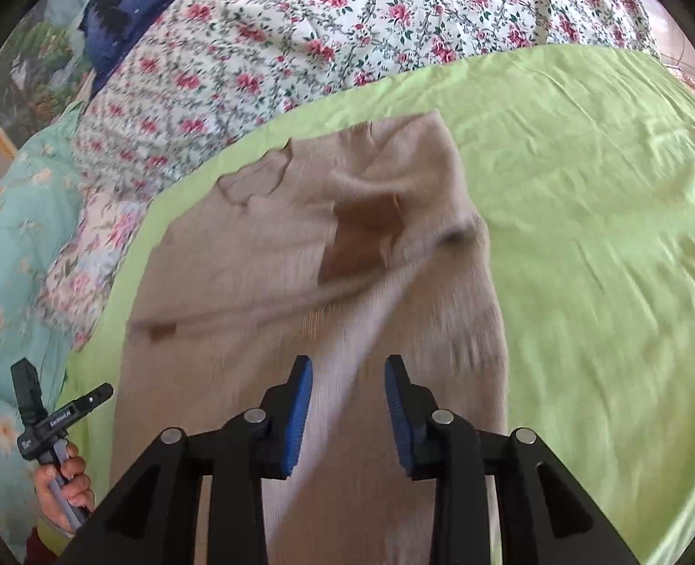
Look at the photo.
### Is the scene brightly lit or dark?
Brightly lit

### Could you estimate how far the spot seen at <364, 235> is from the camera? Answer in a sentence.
Relative to the camera, the spot seen at <364, 235> sits at a depth of 8.8 in.

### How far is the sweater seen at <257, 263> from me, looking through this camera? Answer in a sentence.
From where the picture was taken, the sweater seen at <257, 263> is about 10.9 in away.

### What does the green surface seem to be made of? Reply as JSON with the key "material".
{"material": "fabric"}

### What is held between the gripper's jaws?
Nothing

